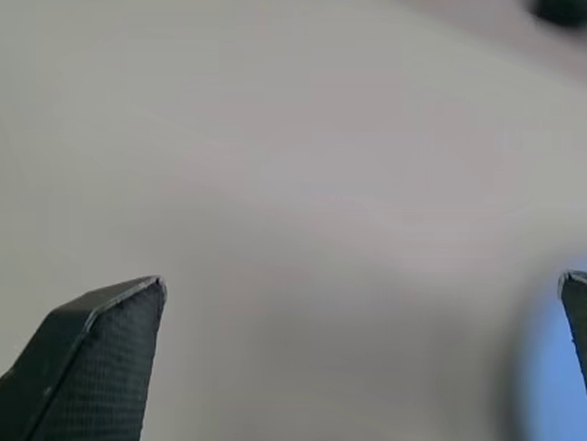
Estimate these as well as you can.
Compute the depth of the spot at (17, 434) in camera coordinates. -> 5.7 centimeters
How far off is the spot at (17, 434) from the spot at (113, 355)? -> 2.2 centimeters
How much distance separates the camera from the spot at (113, 355)? -> 7.8 centimeters
I want the one farther from the camera, the spot at (584, 330) or the spot at (59, 417). -> the spot at (584, 330)
The spot at (85, 307) is less than 4 centimeters from camera, true? -> no
Please tell me the depth of the spot at (93, 354) as seen from the camera. -> 7.1 centimeters
Tell me the distance from the viewpoint to the spot at (85, 440). -> 6.8 centimeters
